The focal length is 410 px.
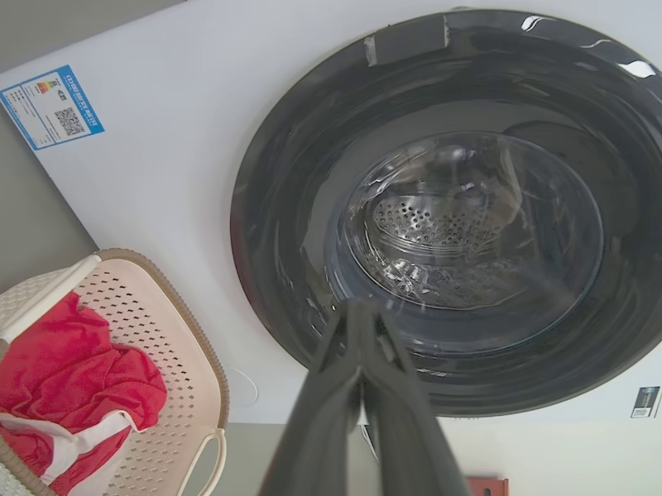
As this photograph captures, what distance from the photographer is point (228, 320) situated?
56.0 centimetres

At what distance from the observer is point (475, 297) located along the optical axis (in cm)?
49.1

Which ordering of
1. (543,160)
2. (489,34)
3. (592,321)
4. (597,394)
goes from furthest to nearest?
1. (597,394)
2. (592,321)
3. (543,160)
4. (489,34)

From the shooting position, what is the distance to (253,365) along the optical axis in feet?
1.991

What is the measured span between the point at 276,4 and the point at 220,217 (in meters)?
0.225

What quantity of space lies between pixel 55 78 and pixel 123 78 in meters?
0.081

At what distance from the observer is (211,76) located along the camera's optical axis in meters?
0.373

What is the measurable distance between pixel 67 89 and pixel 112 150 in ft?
0.227

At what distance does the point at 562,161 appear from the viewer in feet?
1.091

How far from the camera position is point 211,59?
364mm

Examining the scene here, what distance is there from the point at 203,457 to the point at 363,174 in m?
0.400

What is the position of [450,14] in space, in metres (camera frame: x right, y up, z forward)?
(0.088, 0.173, 0.289)

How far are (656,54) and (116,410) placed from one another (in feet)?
1.964

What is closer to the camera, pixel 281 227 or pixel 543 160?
pixel 543 160

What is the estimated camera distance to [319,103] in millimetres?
334

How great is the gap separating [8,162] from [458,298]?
554mm

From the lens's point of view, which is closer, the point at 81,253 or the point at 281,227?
the point at 281,227

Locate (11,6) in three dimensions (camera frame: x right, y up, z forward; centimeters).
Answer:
(-38.1, 28.9, 48.9)

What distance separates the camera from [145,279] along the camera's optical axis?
46.8 cm

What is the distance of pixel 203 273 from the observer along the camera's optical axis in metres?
0.519

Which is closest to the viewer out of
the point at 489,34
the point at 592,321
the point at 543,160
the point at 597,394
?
the point at 489,34

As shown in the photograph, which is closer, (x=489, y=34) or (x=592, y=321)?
(x=489, y=34)

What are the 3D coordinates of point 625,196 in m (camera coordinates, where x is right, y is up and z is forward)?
(0.252, 0.045, 0.323)
